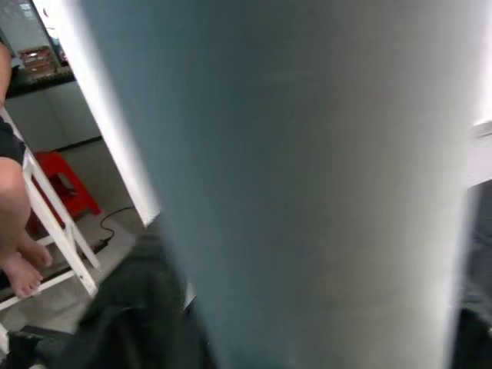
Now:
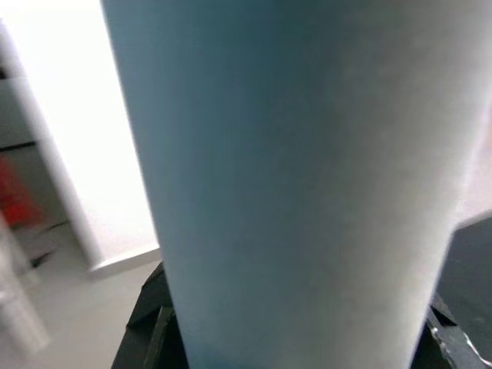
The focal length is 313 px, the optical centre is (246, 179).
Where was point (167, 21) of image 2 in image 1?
out of view
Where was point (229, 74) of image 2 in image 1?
out of view
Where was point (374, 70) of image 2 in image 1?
out of view
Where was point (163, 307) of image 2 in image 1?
on the gripper
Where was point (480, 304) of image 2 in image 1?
out of view
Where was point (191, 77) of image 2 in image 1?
out of view
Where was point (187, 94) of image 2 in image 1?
out of view
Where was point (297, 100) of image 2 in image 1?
out of view
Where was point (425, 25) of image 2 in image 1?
out of view
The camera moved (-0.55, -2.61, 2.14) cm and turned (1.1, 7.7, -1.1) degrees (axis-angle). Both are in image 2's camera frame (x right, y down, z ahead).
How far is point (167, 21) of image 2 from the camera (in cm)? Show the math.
Same point in image 1: out of view, so can't triangulate
Depth ≈ 3.9 cm
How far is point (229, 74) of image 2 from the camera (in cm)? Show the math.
Same point in image 1: out of view, so can't triangulate
Depth ≈ 3.9 cm
